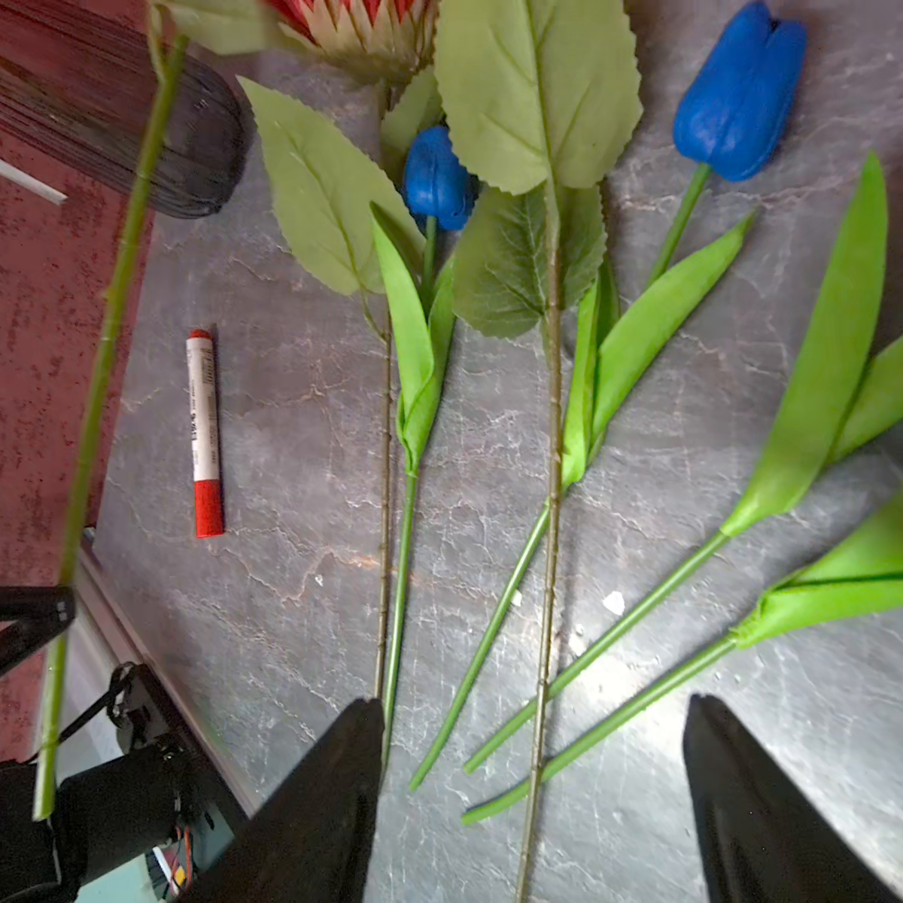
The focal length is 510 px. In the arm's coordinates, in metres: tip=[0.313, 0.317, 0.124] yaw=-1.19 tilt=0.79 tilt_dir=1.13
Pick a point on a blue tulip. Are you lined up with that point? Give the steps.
Blue tulip: pixel (438, 180)
Where the gripper would land if lowered vertically: (698, 613)
Gap right in the image ≈ -0.107 m
Gap up in the image ≈ 0.174 m
Image right, in the arm's axes = (cos(yaw), sin(yaw)) = (cos(-1.19), sin(-1.19)) = (0.372, -0.928)
Image up, in the arm's axes = (-sin(yaw), cos(yaw)) = (0.928, 0.372)
Move = gap right × image right + gap up × image up = -0.107 × (0.372, -0.928) + 0.174 × (0.928, 0.372) = (0.122, 0.164) m
Goal = tip + move = (0.313, 0.317) + (0.122, 0.164) = (0.435, 0.481) m
Distance to move = √(0.122² + 0.164²) = 0.204 m
Lined up (within 0.02 m)? 0.204 ≥ 0.02, so no
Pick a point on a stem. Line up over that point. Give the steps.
Stem: pixel (719, 540)
Where the gripper would land if lowered vertically: (698, 613)
Gap right in the image ≈ 0.010 m
Gap up in the image ≈ 0.026 m
Image right, in the arm's axes = (cos(yaw), sin(yaw)) = (cos(-1.19), sin(-1.19)) = (0.372, -0.928)
Image up, in the arm's axes = (-sin(yaw), cos(yaw)) = (0.928, 0.372)
Move = gap right × image right + gap up × image up = 0.010 × (0.372, -0.928) + 0.026 × (0.928, 0.372) = (0.028, 0.000) m
Goal = tip + move = (0.313, 0.317) + (0.028, 0.000) = (0.341, 0.317) m
Distance to move = √(0.028² + 0.000²) = 0.028 m
Lined up already (within 0.02 m)? 0.028 ≥ 0.02, so no
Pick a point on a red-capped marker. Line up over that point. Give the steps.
Red-capped marker: pixel (202, 343)
Where the gripper would land if lowered vertically: (698, 613)
Gap right in the image ≈ -0.354 m
Gap up in the image ≈ 0.139 m
Image right, in the arm's axes = (cos(yaw), sin(yaw)) = (cos(-1.19), sin(-1.19)) = (0.372, -0.928)
Image up, in the arm's axes = (-sin(yaw), cos(yaw)) = (0.928, 0.372)
Move = gap right × image right + gap up × image up = -0.354 × (0.372, -0.928) + 0.139 × (0.928, 0.372) = (-0.003, 0.380) m
Goal = tip + move = (0.313, 0.317) + (-0.003, 0.380) = (0.310, 0.697) m
Distance to move = √((-0.003)² + 0.380²) = 0.380 m
Lined up already (within 0.02 m)? 0.380 ≥ 0.02, so no
